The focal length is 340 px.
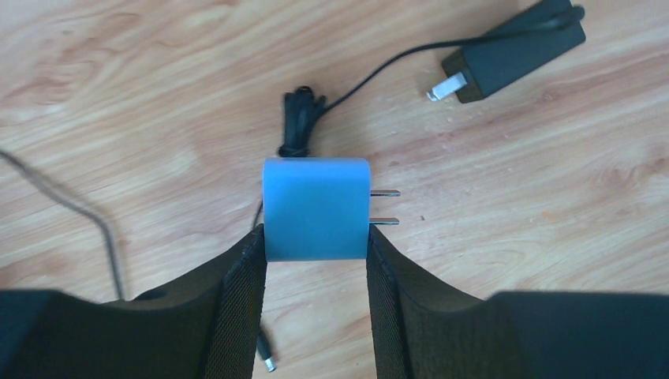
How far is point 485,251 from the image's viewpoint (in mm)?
198

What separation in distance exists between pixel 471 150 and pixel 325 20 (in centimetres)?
10.7

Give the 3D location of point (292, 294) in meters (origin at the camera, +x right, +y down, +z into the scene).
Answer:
(-0.024, 0.066, 0.210)

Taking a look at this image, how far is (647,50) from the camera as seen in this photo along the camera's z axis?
0.571 feet

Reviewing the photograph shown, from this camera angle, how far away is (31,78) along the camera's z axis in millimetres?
197

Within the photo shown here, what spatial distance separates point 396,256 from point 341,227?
0.105 feet

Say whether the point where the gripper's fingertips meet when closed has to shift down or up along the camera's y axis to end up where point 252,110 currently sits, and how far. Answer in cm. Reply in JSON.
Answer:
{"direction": "up", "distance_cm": 6.3}

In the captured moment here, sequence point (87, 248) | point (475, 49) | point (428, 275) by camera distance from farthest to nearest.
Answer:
point (87, 248) → point (475, 49) → point (428, 275)

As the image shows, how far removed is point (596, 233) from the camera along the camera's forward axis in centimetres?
19.2

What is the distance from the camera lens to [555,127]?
0.183 meters

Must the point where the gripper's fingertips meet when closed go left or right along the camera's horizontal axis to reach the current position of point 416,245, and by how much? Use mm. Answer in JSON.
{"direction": "right", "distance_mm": 56}

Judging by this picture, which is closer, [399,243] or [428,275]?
[428,275]

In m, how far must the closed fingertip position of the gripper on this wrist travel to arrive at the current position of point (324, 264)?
0.062

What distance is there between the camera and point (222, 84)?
19.1cm

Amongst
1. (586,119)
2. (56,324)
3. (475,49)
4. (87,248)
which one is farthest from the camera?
(87,248)

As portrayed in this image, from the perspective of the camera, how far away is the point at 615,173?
18.5 centimetres

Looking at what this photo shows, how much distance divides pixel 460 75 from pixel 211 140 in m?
0.138

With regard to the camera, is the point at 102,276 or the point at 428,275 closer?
the point at 428,275

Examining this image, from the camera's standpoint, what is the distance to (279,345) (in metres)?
0.216

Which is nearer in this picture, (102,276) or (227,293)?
(227,293)

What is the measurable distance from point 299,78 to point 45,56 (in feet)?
0.487

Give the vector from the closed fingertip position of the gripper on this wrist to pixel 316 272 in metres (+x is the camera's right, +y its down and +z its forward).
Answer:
(-0.003, 0.032, 0.057)

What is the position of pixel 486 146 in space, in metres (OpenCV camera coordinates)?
(0.086, -0.023, 0.187)

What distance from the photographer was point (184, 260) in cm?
21.1

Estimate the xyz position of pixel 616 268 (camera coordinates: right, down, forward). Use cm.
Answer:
(16.5, 4.7, 19.4)

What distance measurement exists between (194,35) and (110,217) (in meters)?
0.121

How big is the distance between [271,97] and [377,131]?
62mm
